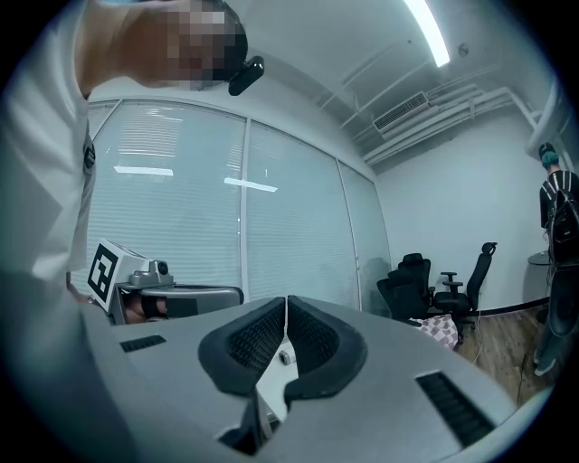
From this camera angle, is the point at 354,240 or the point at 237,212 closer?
the point at 237,212

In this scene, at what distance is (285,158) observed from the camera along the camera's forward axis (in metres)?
1.088

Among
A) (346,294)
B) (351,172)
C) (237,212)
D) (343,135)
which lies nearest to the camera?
(237,212)

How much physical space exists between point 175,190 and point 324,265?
43.55 inches

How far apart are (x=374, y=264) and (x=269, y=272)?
1399 millimetres

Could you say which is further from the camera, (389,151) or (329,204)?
(389,151)

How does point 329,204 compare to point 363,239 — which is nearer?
point 329,204

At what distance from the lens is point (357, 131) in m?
2.086

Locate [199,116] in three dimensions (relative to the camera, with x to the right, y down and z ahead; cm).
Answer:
(-67.9, -84.5, 73.6)

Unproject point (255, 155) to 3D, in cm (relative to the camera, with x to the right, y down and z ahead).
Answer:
(-25.6, -54.8, 92.7)

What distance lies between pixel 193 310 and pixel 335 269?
113.2cm

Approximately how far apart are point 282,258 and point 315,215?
464 millimetres

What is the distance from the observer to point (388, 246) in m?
1.966

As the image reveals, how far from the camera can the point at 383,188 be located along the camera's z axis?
87.53 inches

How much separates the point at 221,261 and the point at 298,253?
49.4 cm

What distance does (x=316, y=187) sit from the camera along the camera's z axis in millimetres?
1210

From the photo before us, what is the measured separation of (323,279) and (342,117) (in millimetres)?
2651

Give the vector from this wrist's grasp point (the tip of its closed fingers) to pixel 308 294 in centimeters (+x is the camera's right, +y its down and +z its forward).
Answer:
(13.2, 40.5, 78.8)

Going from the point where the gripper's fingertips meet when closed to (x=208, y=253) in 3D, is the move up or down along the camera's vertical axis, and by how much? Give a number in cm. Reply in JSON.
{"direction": "down", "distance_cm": 7.4}

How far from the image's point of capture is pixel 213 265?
631 millimetres

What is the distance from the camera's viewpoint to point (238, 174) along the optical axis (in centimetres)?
82.0

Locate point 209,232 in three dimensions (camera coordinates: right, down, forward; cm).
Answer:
(-42.4, 2.1, 65.8)

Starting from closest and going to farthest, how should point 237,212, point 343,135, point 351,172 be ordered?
point 237,212
point 351,172
point 343,135

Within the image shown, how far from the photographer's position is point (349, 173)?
5.528ft

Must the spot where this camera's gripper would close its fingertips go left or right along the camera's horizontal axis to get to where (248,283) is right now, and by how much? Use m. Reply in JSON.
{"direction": "left", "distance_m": 0.221}

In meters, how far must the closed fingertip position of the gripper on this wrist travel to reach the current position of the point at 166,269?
0.171

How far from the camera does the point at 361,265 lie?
4.401 ft
